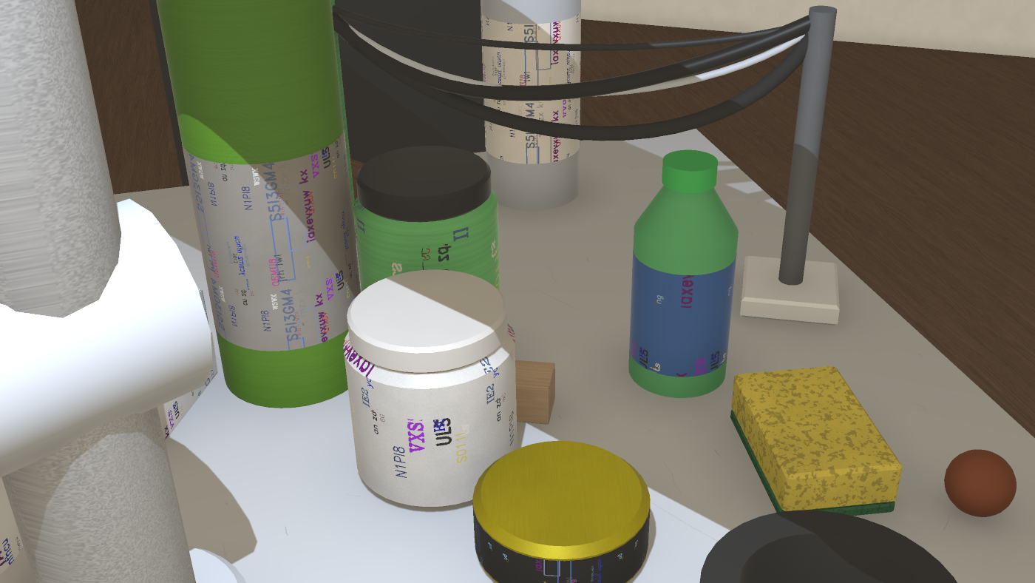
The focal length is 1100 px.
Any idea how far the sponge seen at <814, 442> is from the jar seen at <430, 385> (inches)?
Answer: I get 7.8in.
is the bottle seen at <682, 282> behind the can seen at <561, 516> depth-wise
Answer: yes
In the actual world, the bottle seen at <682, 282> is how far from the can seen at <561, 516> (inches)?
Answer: About 6.5in.
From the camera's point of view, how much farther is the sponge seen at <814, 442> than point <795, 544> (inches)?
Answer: It's 3.2in deeper.
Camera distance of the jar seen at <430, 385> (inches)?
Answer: I'd say 20.7in.
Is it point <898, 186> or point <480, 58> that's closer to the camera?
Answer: The nearer one is point <480, 58>.
